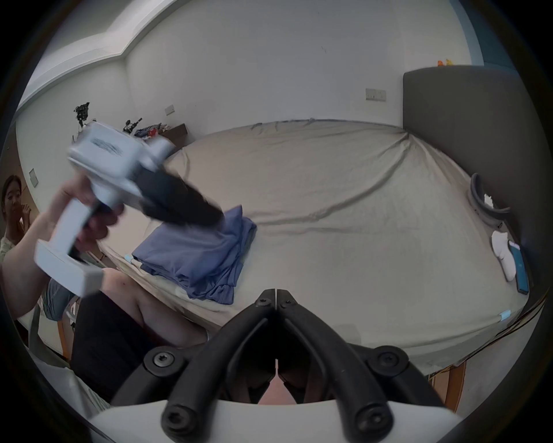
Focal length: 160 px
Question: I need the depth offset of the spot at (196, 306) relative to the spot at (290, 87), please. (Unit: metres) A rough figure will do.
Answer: Close to -0.86 meters.

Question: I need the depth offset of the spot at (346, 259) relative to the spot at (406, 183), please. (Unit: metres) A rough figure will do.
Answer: Close to -0.12 meters.

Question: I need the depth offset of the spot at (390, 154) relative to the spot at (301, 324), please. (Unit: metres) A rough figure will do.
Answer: Close to 0.44 meters.

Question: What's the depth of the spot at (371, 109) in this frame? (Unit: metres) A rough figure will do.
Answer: Somewhere near 0.99 meters.

